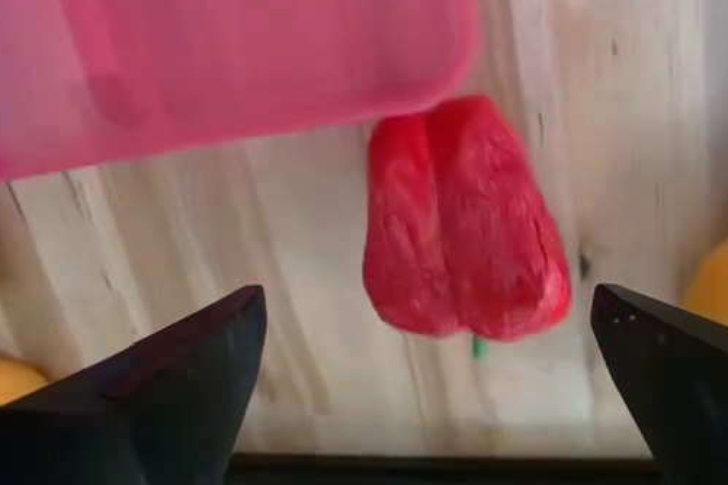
1. From the tips of the fingers, how far is it to the red pepper at (461, 217)? Round it.
3 centimetres, roughly.
